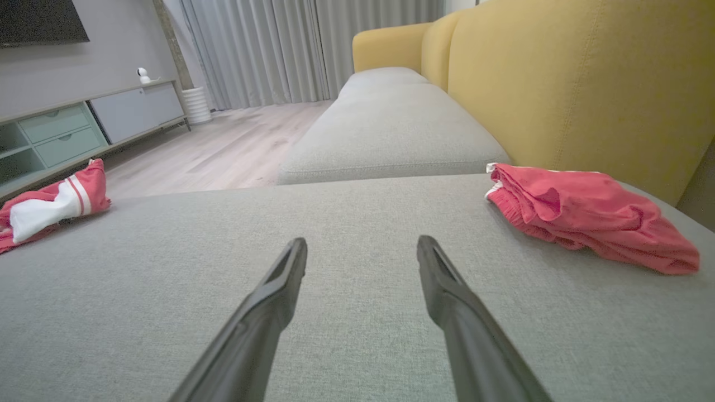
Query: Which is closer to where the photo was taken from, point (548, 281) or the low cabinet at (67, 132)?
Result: Point (548, 281)
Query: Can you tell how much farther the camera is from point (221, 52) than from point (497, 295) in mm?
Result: 3145 mm
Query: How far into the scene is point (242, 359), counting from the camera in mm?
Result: 62 mm
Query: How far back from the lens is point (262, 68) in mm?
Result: 3446 mm
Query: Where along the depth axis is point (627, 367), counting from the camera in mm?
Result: 168 mm
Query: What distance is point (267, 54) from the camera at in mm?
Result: 3348 mm
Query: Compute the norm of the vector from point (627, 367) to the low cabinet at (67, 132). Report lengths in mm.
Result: 2656 mm
